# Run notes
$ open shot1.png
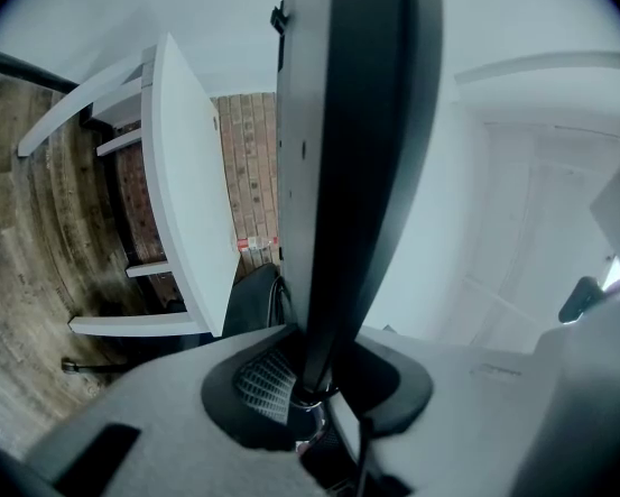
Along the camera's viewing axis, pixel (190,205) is 0.368 metres out.
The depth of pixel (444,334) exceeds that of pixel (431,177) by 1.231 metres.
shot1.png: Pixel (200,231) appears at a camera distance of 0.423 metres.
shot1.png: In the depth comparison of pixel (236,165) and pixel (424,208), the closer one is pixel (236,165).
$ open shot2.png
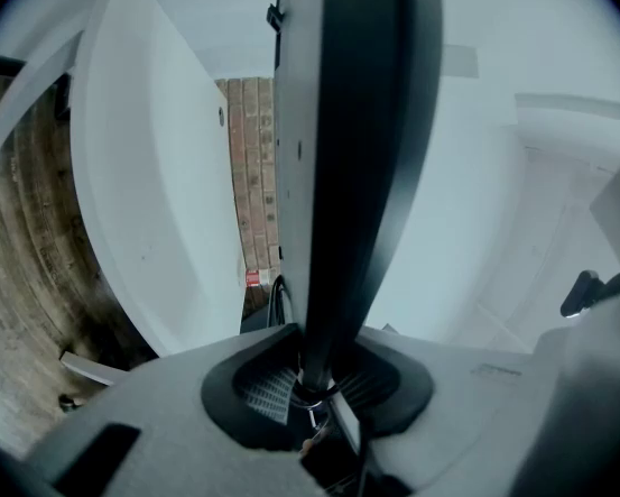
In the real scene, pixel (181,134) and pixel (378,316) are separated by 1.260 metres, point to point.
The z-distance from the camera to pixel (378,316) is 1.045 metres.
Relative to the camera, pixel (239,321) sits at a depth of 0.576 metres.
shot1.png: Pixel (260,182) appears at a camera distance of 0.890 metres.
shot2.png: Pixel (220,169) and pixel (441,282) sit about 1.493 metres from each other.
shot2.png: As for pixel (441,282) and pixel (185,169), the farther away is pixel (441,282).
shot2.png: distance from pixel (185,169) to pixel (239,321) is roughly 0.529 metres
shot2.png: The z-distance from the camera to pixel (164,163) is 0.188 metres.
